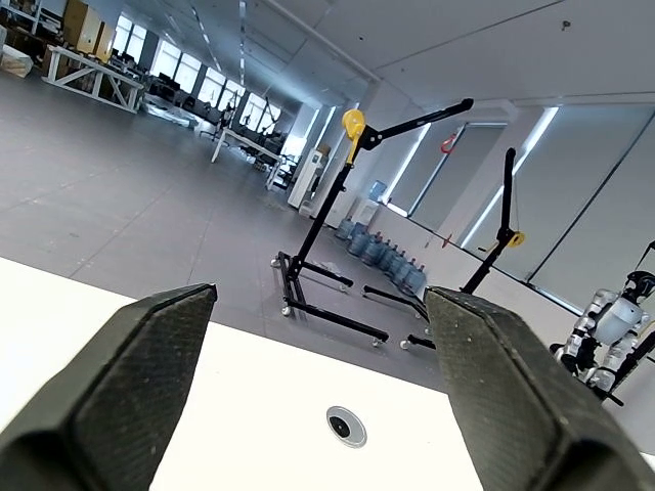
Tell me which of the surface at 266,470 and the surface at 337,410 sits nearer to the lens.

surface at 266,470

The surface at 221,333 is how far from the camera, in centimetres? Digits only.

43.1

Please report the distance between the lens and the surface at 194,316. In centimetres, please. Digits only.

8.5

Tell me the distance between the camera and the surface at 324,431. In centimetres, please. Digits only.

36.7

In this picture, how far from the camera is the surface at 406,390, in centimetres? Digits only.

53.9

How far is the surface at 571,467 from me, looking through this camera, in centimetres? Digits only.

4.8

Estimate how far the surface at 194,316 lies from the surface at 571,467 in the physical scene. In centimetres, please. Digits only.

8.5

